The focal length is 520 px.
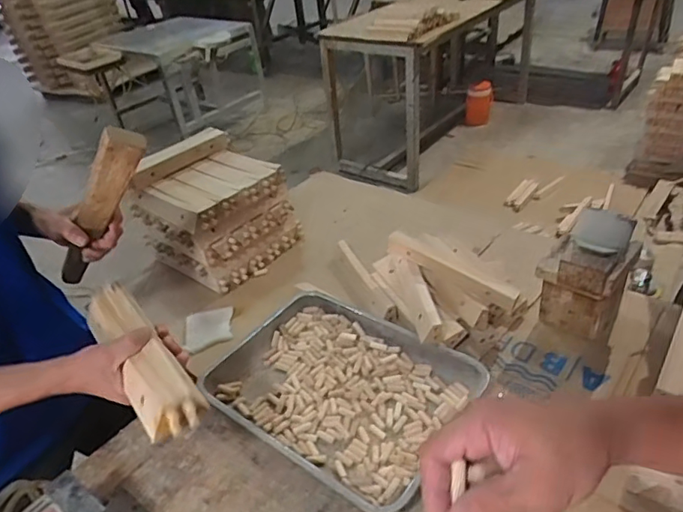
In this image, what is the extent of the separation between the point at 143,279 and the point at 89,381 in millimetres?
583

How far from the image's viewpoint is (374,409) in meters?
0.794

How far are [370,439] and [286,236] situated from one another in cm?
55.7

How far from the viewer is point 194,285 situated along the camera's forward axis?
1.111 m

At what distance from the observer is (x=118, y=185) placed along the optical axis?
2.297 ft

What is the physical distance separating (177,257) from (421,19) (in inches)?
66.71

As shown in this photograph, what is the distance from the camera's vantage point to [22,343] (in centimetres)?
74.8

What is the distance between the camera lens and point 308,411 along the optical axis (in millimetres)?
795

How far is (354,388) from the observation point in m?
0.831

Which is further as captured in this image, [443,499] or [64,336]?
[64,336]

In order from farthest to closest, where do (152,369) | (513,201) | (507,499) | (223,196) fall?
(513,201) → (223,196) → (152,369) → (507,499)

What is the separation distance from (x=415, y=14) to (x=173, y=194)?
5.759ft

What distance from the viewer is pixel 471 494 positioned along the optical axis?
332mm

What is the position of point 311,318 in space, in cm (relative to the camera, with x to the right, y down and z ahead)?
(-5.5, 11.5, 95.5)

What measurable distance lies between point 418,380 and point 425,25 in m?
1.921

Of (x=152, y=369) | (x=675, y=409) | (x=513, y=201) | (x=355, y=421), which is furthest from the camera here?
(x=513, y=201)

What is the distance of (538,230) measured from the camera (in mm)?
2341

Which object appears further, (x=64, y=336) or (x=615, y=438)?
(x=64, y=336)

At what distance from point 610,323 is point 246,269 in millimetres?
710

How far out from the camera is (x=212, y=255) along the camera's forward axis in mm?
1035

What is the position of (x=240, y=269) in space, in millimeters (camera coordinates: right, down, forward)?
(-216, 29, 1106)

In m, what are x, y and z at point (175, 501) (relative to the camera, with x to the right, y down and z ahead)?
(-0.227, 0.334, 0.707)

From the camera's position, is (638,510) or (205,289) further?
(205,289)
